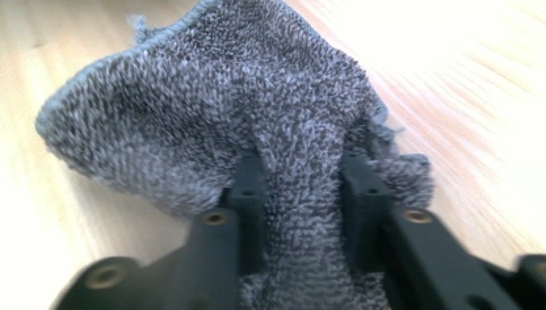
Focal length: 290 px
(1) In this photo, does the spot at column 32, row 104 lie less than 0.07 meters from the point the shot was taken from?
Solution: No.
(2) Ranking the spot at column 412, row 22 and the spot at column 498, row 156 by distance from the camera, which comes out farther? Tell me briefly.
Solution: Looks like the spot at column 412, row 22.
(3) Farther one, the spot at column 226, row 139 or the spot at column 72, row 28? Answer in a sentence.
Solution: The spot at column 72, row 28 is farther.
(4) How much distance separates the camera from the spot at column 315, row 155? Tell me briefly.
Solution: 0.086 meters from the camera.
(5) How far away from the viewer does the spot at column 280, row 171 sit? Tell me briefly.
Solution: About 0.086 meters from the camera.
